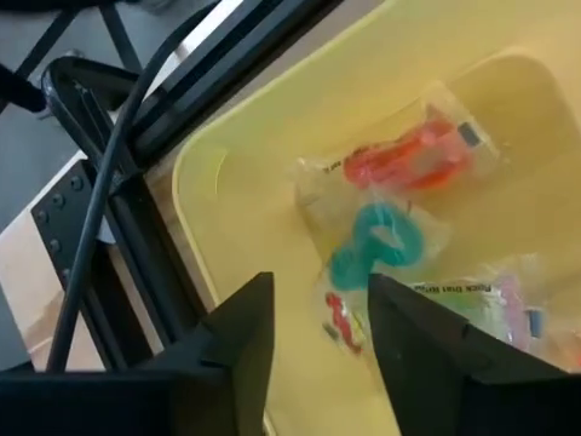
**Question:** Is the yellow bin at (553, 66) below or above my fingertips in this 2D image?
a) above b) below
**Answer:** a

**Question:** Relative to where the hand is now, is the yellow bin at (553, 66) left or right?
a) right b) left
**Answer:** a

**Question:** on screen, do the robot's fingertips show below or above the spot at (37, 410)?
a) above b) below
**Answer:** a

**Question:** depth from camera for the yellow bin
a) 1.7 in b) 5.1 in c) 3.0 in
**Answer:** b

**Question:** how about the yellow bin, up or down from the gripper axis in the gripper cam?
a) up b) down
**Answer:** a

